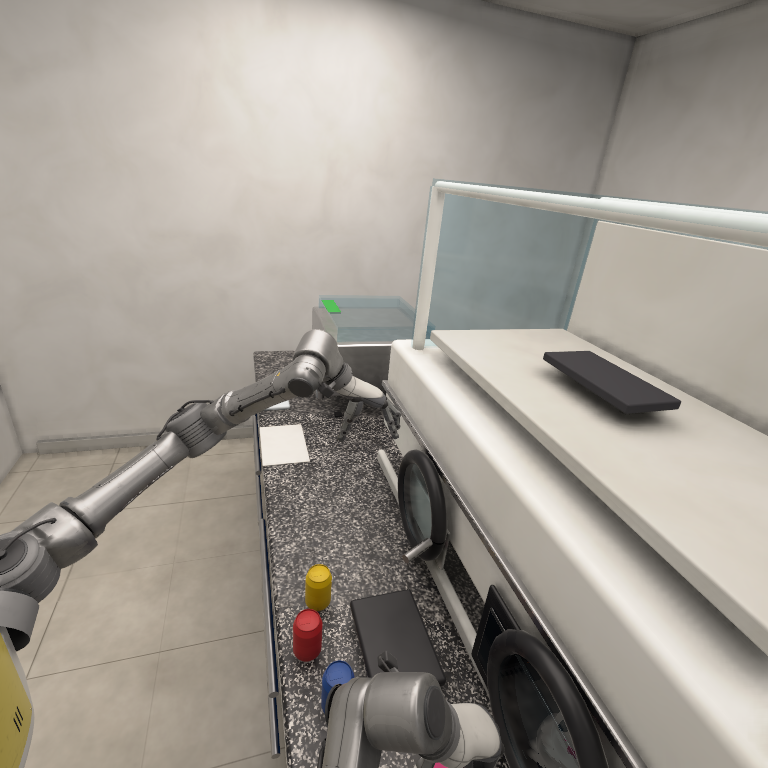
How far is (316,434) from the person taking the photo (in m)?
1.697

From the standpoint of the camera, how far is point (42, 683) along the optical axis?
1.620 metres

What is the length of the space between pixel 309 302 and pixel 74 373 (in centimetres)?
148.2

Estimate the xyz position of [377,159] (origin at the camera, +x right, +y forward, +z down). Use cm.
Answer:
(-3.9, 262.6, -134.0)

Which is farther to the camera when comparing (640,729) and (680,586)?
(680,586)

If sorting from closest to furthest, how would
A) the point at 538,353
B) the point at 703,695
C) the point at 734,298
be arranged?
the point at 703,695
the point at 734,298
the point at 538,353

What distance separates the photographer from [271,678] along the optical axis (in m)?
1.074

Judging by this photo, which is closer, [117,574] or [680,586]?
[680,586]

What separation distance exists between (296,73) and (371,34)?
0.455 m

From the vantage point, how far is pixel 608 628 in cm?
57.3

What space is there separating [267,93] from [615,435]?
8.101 feet

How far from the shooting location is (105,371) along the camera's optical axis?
271.3cm

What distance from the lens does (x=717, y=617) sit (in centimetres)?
55.2

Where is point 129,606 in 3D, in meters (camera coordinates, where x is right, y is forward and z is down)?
(-1.112, 1.922, 0.972)

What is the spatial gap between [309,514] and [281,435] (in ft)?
1.430

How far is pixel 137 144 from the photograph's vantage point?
7.444 feet

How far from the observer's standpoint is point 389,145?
2612 millimetres

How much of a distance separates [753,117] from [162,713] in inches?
142.85

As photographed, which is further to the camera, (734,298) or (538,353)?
(538,353)

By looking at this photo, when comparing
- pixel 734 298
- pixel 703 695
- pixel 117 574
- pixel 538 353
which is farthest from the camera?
pixel 117 574

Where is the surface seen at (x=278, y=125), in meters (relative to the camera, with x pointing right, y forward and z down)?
(-0.578, 2.408, -1.415)

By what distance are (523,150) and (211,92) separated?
1.886 m

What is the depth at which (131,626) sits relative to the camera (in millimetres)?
1842
